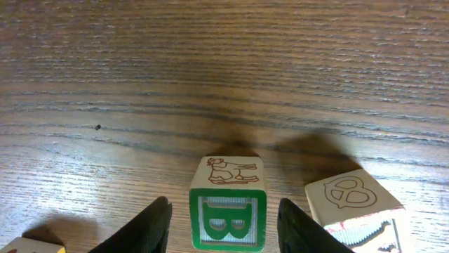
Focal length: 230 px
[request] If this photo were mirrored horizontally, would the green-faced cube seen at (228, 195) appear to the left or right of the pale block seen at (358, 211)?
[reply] right
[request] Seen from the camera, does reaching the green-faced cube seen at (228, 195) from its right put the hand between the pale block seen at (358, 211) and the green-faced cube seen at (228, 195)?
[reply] yes
